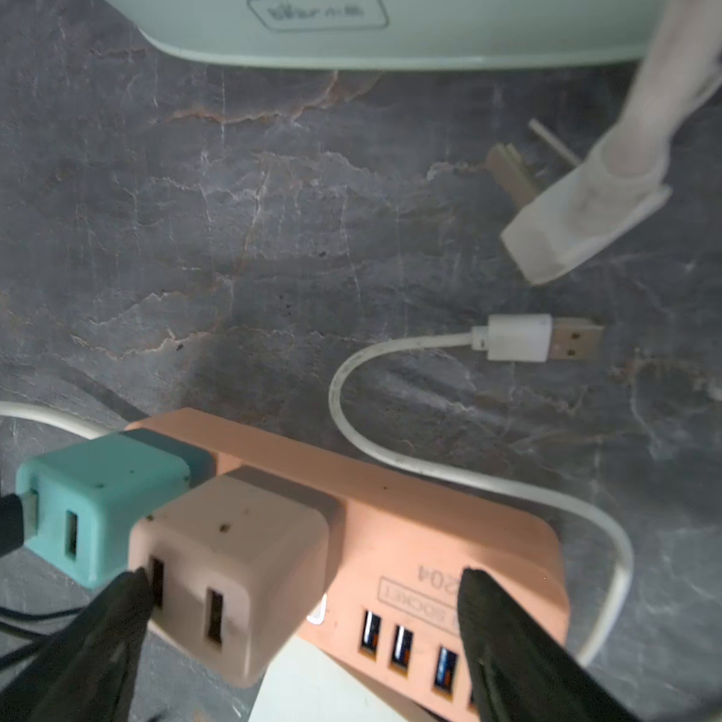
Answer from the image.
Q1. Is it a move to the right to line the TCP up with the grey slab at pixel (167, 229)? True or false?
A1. False

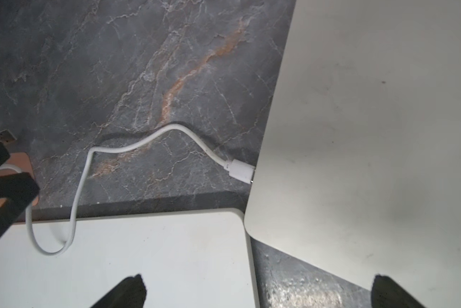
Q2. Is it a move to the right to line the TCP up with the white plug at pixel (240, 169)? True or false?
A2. False

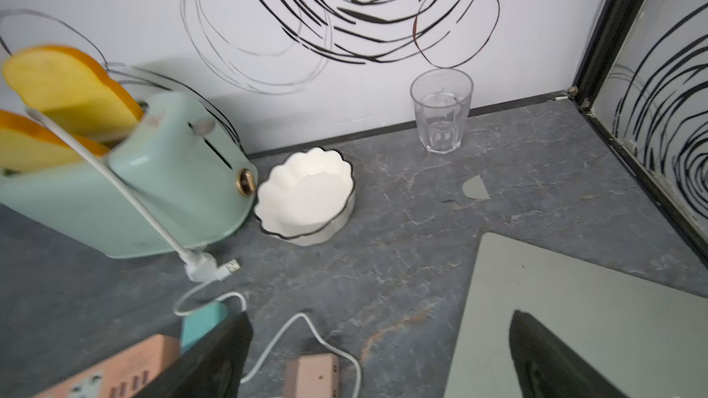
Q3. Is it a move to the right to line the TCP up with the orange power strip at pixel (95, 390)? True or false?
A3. False

